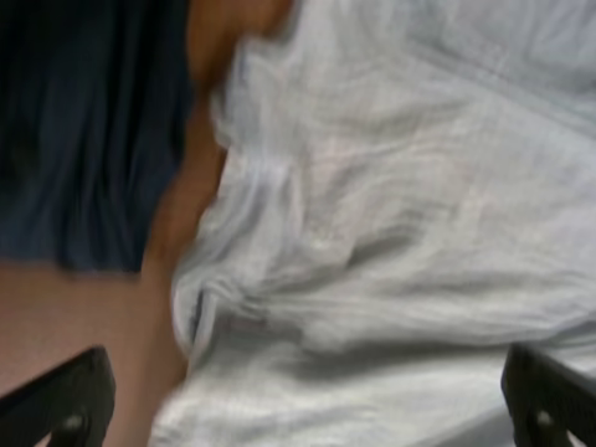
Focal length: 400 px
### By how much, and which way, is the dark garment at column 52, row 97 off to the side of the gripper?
Left 4.5 inches

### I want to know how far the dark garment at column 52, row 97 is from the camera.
6.9 inches

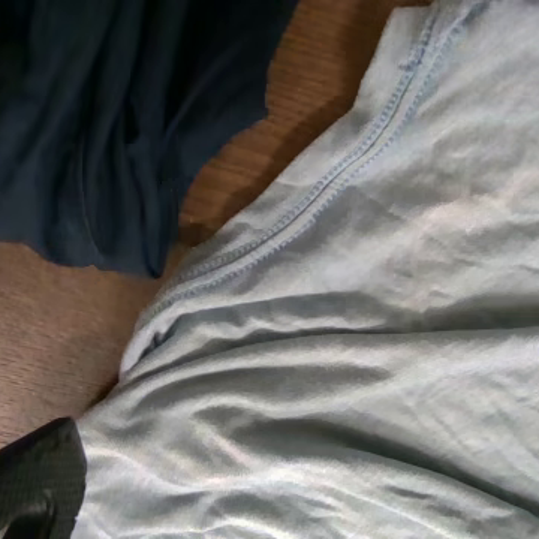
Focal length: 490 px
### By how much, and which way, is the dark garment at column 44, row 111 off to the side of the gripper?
Left 3.2 inches

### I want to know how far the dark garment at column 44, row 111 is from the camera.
5.5 inches

